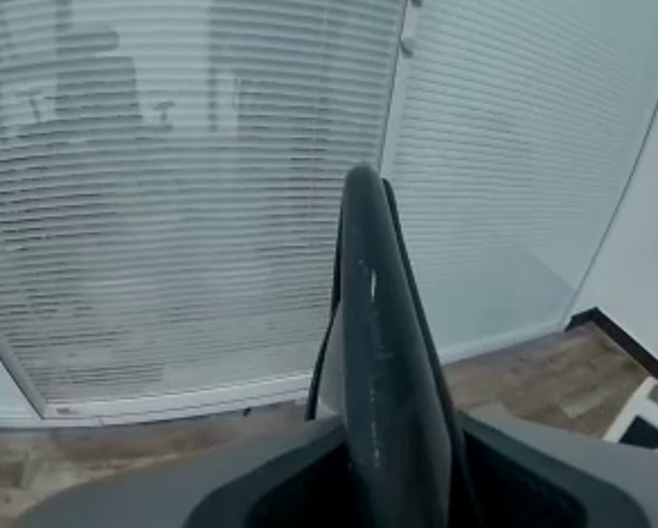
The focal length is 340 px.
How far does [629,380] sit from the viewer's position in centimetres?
136.4

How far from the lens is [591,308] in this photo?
160.2 cm

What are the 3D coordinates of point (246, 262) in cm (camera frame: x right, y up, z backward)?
(-21.5, 0.2, -90.3)

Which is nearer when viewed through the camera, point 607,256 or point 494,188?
point 494,188

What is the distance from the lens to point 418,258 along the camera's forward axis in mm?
1028

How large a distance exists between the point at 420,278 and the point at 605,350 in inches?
56.10

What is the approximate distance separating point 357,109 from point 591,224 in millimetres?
1170

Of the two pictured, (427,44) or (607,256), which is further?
(607,256)

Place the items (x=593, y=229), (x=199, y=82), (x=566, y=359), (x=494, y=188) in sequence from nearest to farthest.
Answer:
(x=199, y=82) < (x=494, y=188) < (x=593, y=229) < (x=566, y=359)

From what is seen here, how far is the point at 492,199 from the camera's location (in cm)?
97.2

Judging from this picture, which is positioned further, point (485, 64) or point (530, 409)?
point (530, 409)

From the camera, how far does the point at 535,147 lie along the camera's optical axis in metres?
0.894

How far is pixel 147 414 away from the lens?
1.095m

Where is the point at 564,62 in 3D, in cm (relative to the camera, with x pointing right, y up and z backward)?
(65.5, 59.6, -73.8)

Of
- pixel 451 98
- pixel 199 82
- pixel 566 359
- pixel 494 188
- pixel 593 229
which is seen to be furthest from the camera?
pixel 566 359

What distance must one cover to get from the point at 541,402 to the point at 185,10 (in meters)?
1.762

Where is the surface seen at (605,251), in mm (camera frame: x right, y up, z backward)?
(1349, 52, -1332)

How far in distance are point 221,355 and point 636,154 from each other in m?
1.773

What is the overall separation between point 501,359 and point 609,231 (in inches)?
32.17

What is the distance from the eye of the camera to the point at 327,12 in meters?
0.607

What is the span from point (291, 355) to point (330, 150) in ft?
2.270

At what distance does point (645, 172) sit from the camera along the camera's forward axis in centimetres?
106.0

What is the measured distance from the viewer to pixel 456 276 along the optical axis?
44.30 inches
